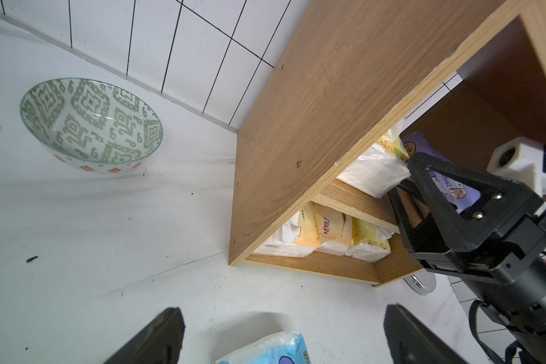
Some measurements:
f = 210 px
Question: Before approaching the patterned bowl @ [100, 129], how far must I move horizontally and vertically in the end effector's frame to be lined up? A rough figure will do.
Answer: left: 225 mm, up: 32 mm

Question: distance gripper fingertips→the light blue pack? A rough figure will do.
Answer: ~175 mm

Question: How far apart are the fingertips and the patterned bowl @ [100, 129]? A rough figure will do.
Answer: ~311 mm

